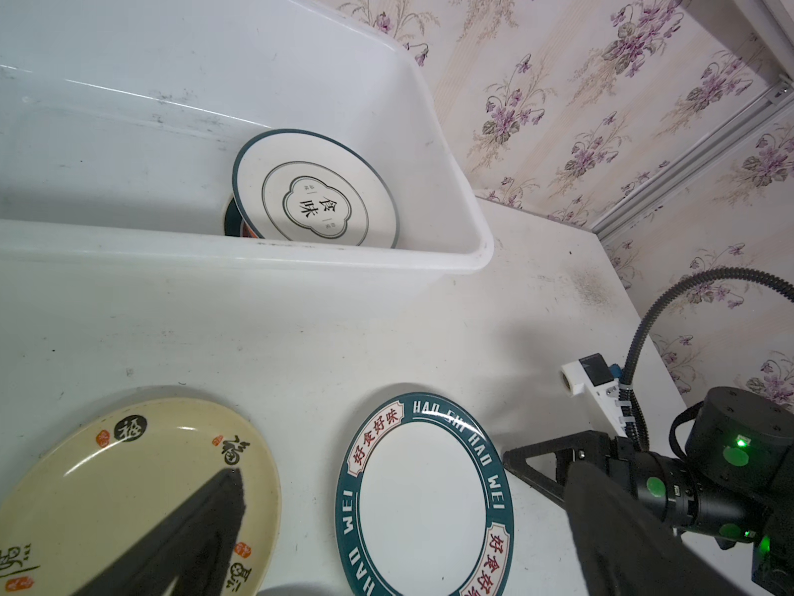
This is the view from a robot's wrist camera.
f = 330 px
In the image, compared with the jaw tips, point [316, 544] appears lower.
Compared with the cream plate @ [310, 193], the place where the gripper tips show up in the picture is lower.
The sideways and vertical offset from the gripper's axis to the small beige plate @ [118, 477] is 7.4in left and 4.3in down.
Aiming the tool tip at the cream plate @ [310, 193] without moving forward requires 4.3in left and 0.6in up.
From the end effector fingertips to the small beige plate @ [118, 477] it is 9.2in.
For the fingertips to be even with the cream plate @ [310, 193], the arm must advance 12.3in.
